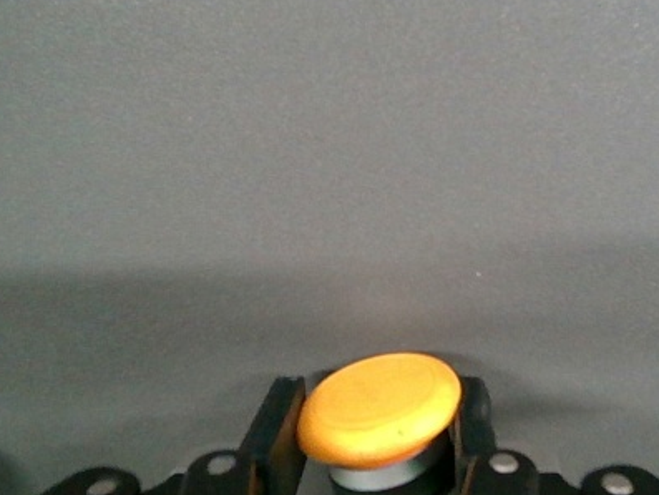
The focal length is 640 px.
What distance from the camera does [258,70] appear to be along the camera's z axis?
15.8 centimetres

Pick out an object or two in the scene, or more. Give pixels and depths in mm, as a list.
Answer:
- yellow button (379, 411): 150 mm

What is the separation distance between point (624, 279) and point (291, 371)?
0.090 m

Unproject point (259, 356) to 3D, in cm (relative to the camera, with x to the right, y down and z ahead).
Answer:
(-1.8, 2.8, 17.6)

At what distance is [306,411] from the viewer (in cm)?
15.6

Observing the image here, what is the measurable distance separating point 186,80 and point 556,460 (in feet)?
0.457

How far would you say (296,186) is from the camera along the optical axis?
16.4cm

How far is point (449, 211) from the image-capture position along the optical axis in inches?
6.31

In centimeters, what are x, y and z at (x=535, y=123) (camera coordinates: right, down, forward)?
(5.1, -3.0, 15.2)

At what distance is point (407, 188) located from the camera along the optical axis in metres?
0.160

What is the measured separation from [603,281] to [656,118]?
4.3 centimetres

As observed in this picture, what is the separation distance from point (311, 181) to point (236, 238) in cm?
2.5

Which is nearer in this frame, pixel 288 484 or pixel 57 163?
pixel 288 484

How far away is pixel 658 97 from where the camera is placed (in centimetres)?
14.6

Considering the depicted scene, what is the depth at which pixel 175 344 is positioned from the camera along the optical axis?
0.179 metres

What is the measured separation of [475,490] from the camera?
0.359 ft
